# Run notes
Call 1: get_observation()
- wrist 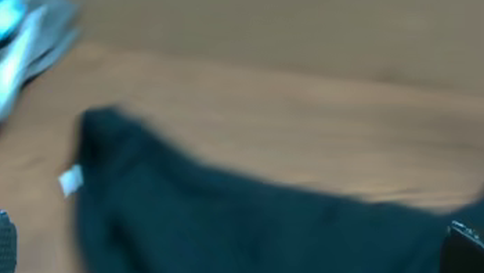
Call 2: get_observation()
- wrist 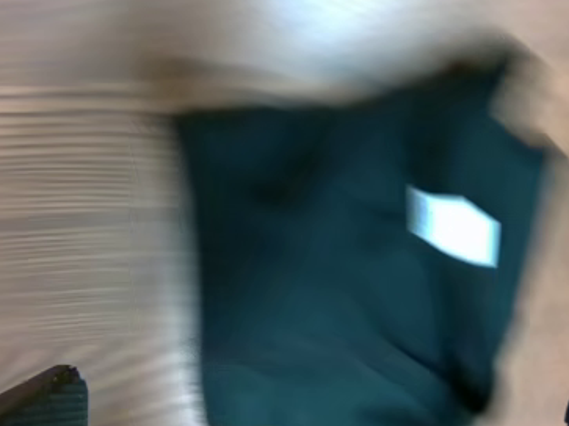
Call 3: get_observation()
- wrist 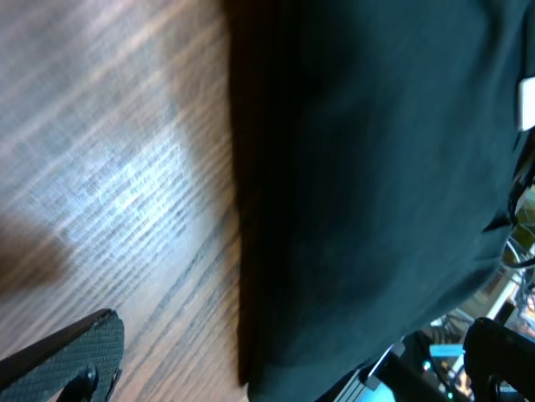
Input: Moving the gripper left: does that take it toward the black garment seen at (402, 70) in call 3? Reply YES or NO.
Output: NO
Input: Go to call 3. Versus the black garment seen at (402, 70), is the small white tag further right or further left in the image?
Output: right
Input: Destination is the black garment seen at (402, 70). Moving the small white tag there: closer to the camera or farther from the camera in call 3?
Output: closer
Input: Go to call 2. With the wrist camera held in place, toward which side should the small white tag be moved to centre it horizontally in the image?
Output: left
